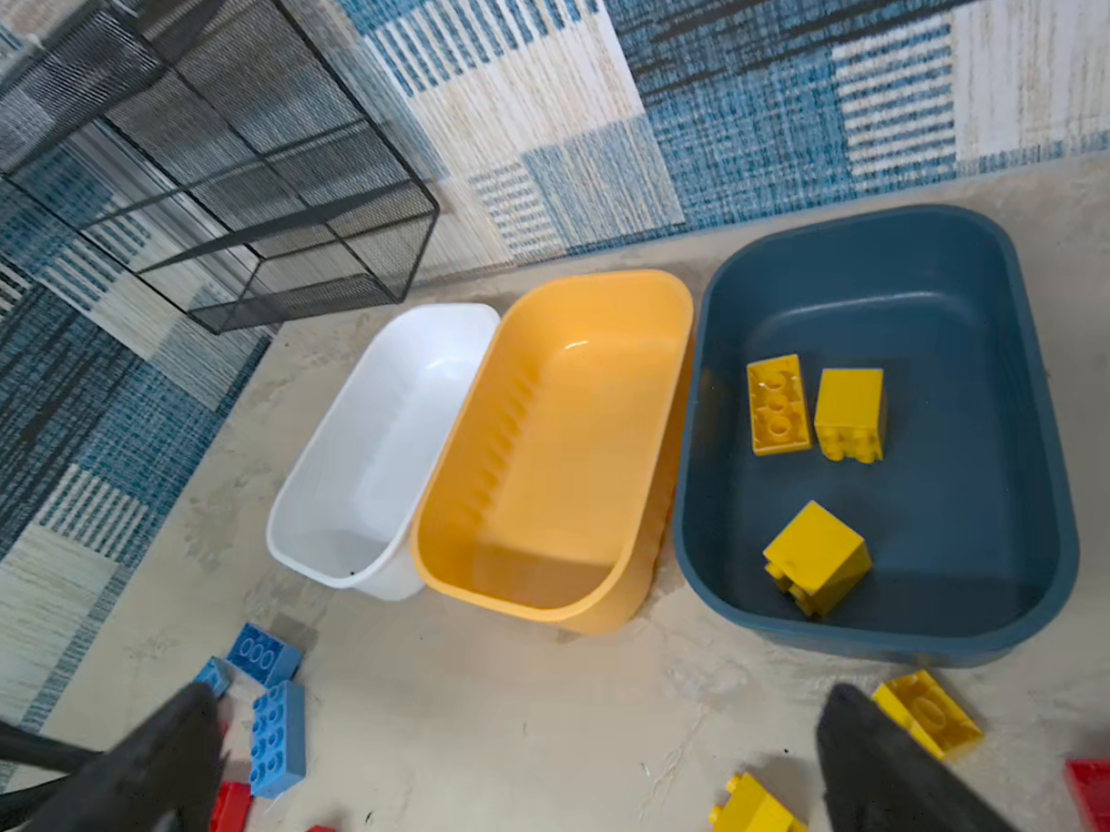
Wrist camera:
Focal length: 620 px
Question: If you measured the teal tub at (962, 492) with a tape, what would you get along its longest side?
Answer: 248 mm.

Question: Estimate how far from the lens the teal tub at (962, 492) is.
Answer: 324 mm.

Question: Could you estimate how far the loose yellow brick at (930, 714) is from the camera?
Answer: 271 mm.

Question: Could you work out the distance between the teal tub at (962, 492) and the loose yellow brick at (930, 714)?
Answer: 110 mm.

